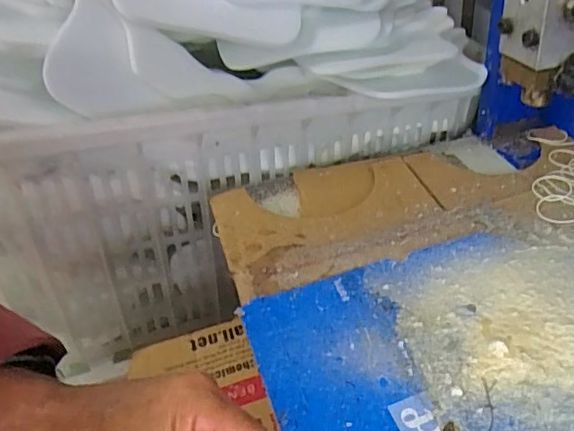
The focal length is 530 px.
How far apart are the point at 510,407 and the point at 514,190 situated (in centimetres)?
29.5

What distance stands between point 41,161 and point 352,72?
34.8 cm

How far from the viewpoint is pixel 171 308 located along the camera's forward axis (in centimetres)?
80.7

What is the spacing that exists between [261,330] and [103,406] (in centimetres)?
18.7

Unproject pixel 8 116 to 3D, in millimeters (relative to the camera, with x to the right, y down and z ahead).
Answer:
(-265, -97, 578)

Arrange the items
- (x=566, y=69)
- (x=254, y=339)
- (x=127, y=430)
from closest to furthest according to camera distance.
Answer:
(x=566, y=69) → (x=127, y=430) → (x=254, y=339)

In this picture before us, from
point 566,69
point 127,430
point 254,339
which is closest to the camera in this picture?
point 566,69

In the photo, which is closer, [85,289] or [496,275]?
[496,275]

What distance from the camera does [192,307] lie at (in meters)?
0.82

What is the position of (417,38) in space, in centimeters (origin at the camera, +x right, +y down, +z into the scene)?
(16.8, -22.7, 66.3)

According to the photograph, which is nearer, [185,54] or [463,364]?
[463,364]

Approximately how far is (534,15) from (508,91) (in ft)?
1.50

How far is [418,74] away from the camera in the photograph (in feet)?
2.20

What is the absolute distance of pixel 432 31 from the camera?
2.287ft

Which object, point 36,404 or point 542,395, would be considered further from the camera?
point 542,395

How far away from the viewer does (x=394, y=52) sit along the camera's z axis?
619mm

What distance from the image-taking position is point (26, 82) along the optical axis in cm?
60.5

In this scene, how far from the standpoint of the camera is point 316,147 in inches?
28.32

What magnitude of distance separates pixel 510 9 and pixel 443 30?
480 mm

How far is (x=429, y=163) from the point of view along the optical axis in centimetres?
64.9

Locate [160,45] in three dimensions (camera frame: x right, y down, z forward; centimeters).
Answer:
(-13.8, -19.2, 63.7)

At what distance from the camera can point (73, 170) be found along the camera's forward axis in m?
0.63

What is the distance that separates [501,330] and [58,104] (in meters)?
0.50
